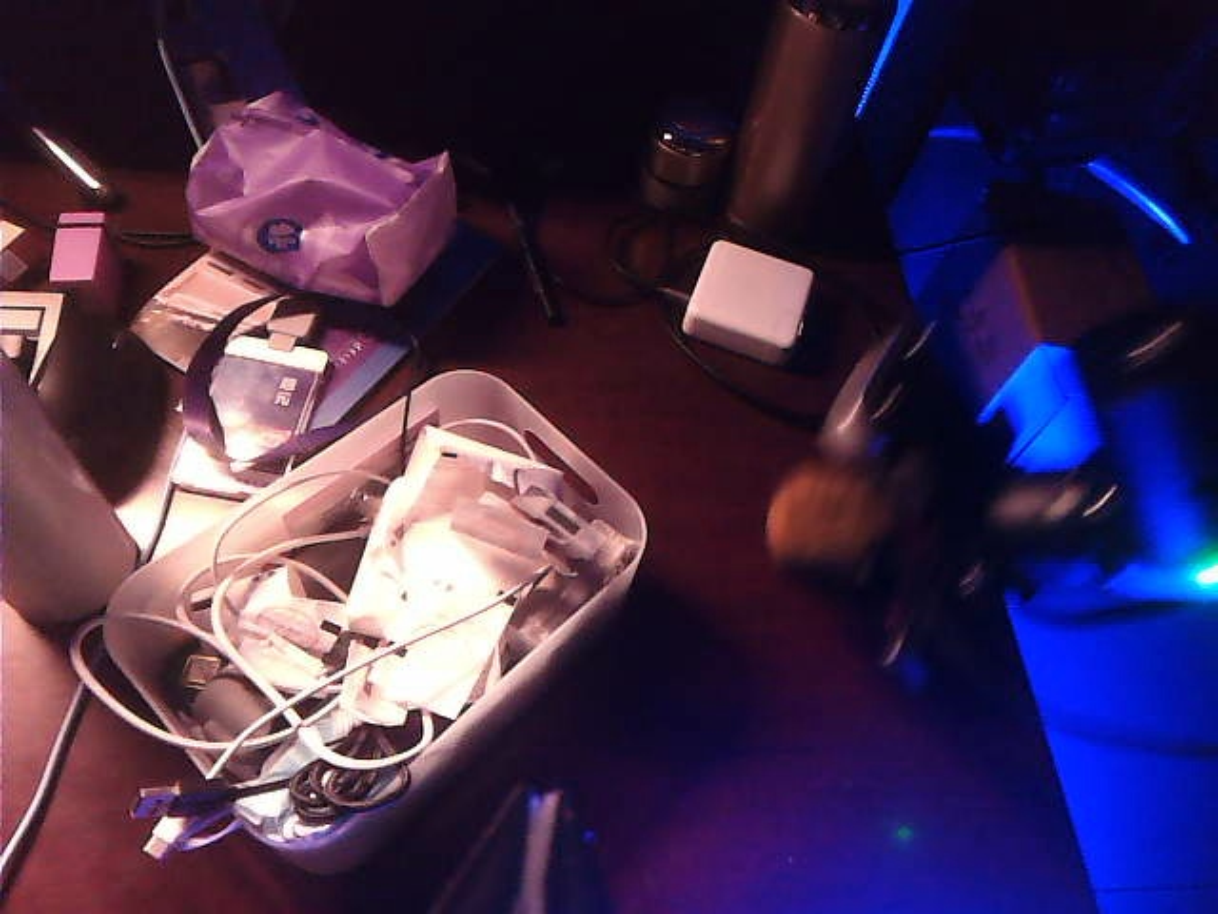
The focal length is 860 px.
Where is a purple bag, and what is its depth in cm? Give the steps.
Pixel: (328, 214)
Endpoints: (289, 283), (345, 135)
Span in pixels = √((345 − 289)² + (283 − 135)²) = 158 px
Physical span ≈ 9.7 cm
Distance from the camera = focal length × physical span ÷ span in pixels = 860 × 9.7 ÷ 158 = 52.8 cm
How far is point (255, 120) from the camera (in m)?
0.542
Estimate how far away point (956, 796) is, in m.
0.469
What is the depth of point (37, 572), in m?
0.411
